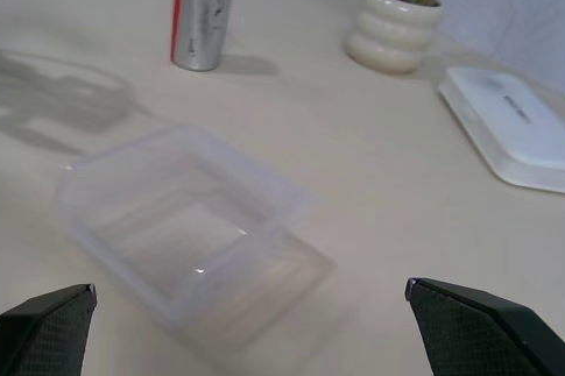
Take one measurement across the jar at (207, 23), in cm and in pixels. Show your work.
True size: about 5.3 cm
Opposite edges: (174, 22), (227, 24)
Size in pixels = sqrt((227 - 174)^2 + (24 - 22)^2) = 53 px
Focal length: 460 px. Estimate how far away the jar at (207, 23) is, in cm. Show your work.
Distance from the camera = focal length * true size / size in pixels = 460 * 5.3 / 53 = 46.0 cm
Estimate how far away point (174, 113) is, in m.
0.386
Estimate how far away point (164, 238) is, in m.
0.275
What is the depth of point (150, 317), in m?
0.230
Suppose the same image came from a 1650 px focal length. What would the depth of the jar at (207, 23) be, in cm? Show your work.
Distance from the camera = focal length * true size / size in pixels = 1650 * 5.3 / 53 = 165.0 cm
